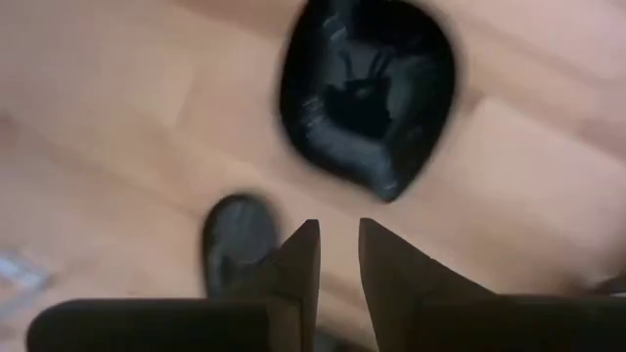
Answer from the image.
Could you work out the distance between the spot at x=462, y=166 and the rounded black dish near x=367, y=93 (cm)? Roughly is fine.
7 centimeters
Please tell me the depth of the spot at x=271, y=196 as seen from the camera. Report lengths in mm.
196 millimeters
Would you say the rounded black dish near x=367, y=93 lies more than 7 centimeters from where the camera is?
yes
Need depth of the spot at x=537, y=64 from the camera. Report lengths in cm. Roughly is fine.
16 centimeters
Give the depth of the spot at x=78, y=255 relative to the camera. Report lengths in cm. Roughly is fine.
23 centimeters
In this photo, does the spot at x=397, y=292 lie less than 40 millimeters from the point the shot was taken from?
no
